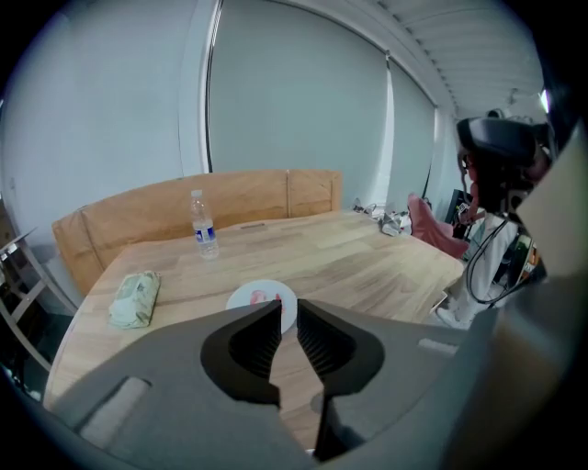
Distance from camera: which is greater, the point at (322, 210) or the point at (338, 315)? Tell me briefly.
the point at (322, 210)
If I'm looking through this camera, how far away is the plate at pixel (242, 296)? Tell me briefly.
Depth: 30.1 centimetres.
